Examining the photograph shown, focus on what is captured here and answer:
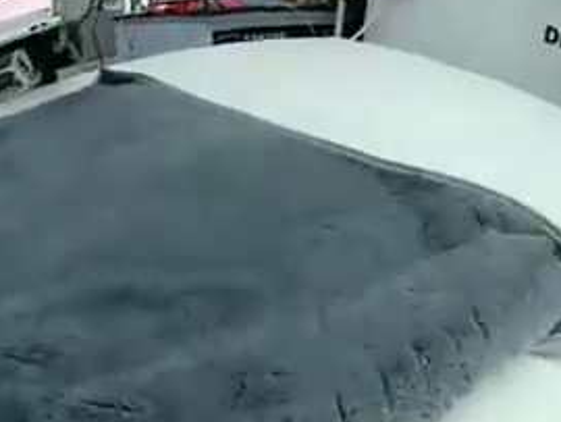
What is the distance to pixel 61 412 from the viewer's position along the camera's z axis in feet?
0.466

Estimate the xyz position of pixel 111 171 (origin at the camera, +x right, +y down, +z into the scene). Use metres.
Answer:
(-0.132, -0.037, 0.329)

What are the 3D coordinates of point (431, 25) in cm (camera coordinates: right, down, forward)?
(87.9, -120.5, 244.9)

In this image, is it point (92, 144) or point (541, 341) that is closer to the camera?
point (541, 341)

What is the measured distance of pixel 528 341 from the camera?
0.580 feet

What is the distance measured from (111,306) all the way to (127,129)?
261 mm

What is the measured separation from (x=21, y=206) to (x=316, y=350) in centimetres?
25.2

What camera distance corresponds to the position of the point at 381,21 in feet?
8.591

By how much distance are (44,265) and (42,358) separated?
0.242 ft

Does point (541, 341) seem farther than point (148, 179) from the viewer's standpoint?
No

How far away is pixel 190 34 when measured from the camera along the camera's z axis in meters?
2.273

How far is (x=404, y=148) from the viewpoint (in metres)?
0.412

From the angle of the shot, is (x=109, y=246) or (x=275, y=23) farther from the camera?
(x=275, y=23)

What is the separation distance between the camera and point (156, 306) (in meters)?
0.197

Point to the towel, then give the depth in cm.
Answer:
[192, 329], 18.5 cm

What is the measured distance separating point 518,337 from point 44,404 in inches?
8.23

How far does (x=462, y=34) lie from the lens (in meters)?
2.354

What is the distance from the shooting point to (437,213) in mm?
275
